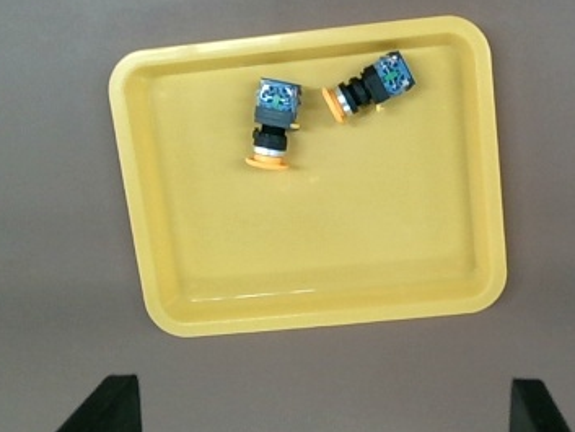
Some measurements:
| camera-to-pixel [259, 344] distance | 63.4 centimeters |
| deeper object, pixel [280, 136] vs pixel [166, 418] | Pixel [166, 418] |
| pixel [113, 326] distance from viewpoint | 65.6 centimeters |
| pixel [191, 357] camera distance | 65.0 centimeters |
